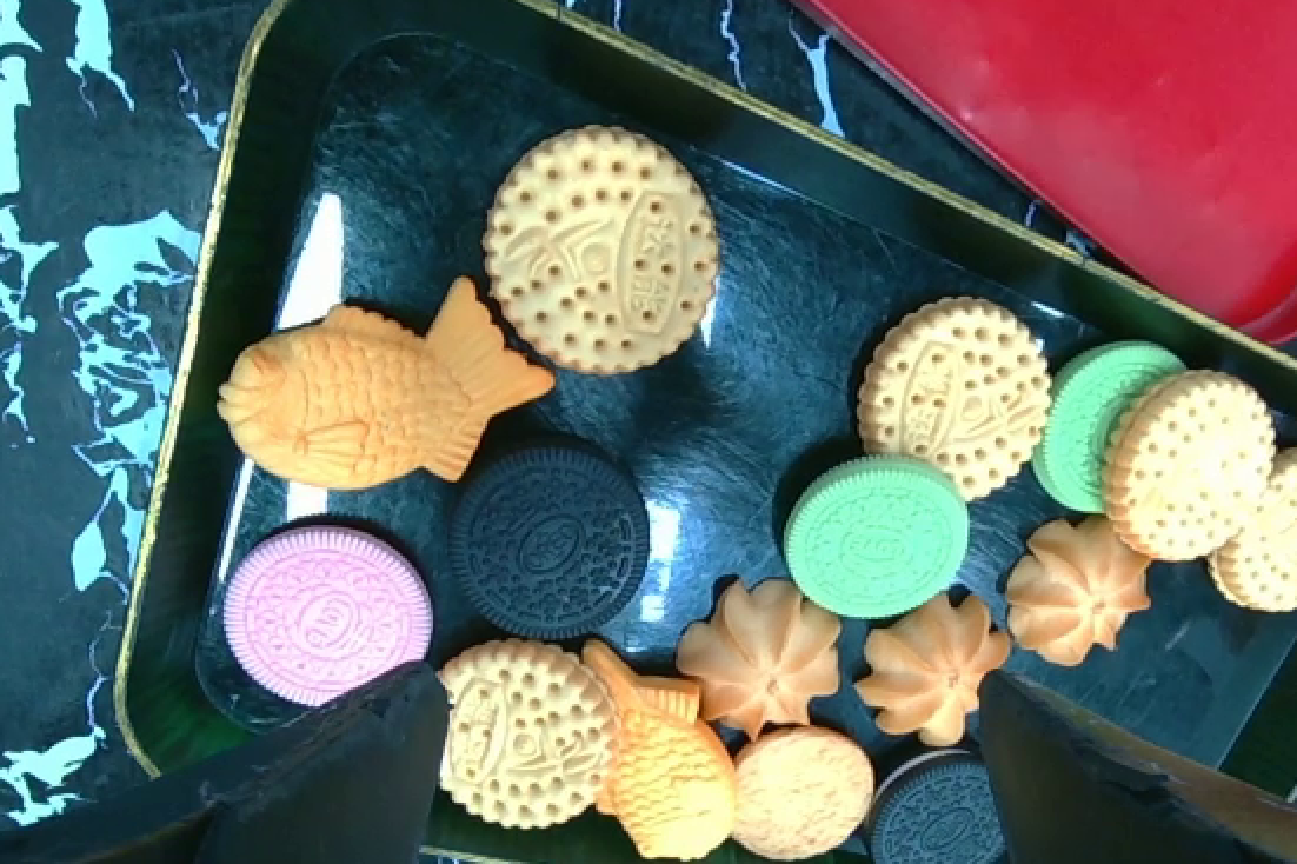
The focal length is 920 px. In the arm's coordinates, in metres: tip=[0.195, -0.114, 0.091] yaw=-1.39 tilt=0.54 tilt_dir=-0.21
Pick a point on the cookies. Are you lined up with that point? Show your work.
Cookies: at (867, 535)
Spot straight below the gripper: (655, 550)
Offset right in the picture ≈ 0.048 m
Offset up in the picture ≈ 0.002 m
Picture right, in the arm's axes = (cos(yaw), sin(yaw)) = (cos(-1.39), sin(-1.39)) = (0.180, -0.984)
Picture up, in the arm's axes = (-sin(yaw), cos(yaw)) = (0.984, 0.180)
Move = offset right * picture right + offset up * picture up = 0.048 * (0.180, -0.984) + 0.002 * (0.984, 0.180) = (0.011, -0.047) m
Goal = tip + move = (0.195, -0.114) + (0.011, -0.047) = (0.206, -0.161) m
Distance to move = sqrt(0.011^2 + (-0.047)^2) = 0.048 m
Lined up (within 0.02 m)? 0.048 >= 0.02, so no
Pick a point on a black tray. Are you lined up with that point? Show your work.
Black tray: at (749, 417)
Spot straight below the gripper: (655, 550)
Offset right in the picture ≈ 0.024 m
Offset up in the picture ≈ 0.027 m
Picture right, in the arm's axes = (cos(yaw), sin(yaw)) = (cos(-1.39), sin(-1.39)) = (0.180, -0.984)
Picture up, in the arm's axes = (-sin(yaw), cos(yaw)) = (0.984, 0.180)
Move = offset right * picture right + offset up * picture up = 0.024 * (0.180, -0.984) + 0.027 * (0.984, 0.180) = (0.031, -0.019) m
Goal = tip + move = (0.195, -0.114) + (0.031, -0.019) = (0.226, -0.133) m
Distance to move = sqrt(0.031^2 + (-0.019)^2) = 0.036 m
Lined up (within 0.02 m)? 0.036 >= 0.02, so no
